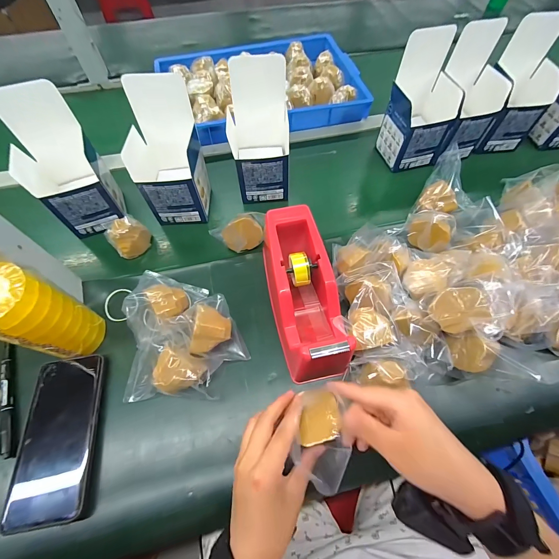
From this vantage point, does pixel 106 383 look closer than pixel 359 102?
Yes

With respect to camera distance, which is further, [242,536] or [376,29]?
[376,29]

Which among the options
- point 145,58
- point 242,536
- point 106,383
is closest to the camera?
point 242,536

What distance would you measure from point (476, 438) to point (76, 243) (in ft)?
1.99

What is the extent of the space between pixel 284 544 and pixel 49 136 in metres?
0.55

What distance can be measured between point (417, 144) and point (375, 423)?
0.45 metres

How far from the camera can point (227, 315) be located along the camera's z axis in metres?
0.39

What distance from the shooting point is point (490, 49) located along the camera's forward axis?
0.44 metres

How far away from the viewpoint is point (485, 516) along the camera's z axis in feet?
0.66

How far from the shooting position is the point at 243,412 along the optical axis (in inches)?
13.10

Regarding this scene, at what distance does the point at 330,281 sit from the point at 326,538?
35.8 cm

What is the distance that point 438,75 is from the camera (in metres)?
0.46

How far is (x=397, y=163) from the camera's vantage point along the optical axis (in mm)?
506

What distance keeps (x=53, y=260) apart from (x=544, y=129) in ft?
2.72

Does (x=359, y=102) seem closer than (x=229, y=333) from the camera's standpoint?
No

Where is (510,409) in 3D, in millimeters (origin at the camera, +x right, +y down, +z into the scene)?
(266, 150, 326)

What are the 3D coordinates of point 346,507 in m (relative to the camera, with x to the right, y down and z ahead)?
(0.109, 0.369, 0.459)

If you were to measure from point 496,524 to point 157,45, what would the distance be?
1.04 m

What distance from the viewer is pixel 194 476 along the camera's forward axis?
29.7cm

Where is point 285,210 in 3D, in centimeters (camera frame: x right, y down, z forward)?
(0.7, -8.7, 35.8)

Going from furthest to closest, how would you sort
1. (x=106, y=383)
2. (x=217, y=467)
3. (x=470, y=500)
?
1. (x=106, y=383)
2. (x=217, y=467)
3. (x=470, y=500)

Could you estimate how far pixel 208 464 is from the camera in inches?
11.95

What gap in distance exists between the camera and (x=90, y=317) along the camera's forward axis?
13.81 inches
